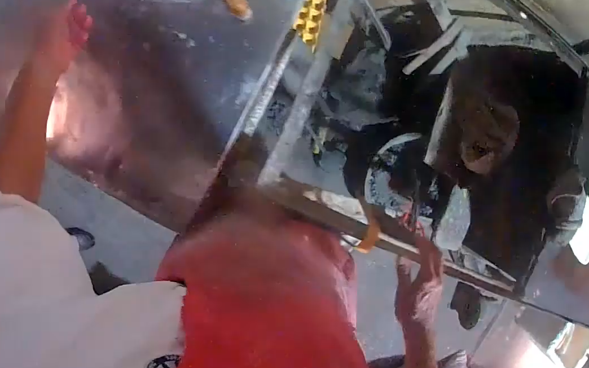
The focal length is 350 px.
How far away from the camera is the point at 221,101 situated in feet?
1.755

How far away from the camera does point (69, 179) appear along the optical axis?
1086 millimetres

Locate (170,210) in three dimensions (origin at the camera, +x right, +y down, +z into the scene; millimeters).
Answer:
(-210, 49, 566)

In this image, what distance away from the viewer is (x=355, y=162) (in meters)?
1.242

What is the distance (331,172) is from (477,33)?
0.694 meters

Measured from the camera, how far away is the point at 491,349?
162.7 cm

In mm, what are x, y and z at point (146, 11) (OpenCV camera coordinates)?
(-243, -288, 493)

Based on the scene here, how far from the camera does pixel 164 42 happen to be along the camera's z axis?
1.660 feet

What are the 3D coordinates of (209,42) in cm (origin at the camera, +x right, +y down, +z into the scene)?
(-13.3, -22.8, 51.6)

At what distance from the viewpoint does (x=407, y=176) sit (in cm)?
123.1

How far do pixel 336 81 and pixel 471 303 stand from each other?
113.9cm

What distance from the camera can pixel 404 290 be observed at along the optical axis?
1.681 ft

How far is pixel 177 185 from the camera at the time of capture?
1.814 feet

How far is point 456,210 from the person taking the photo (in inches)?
40.90
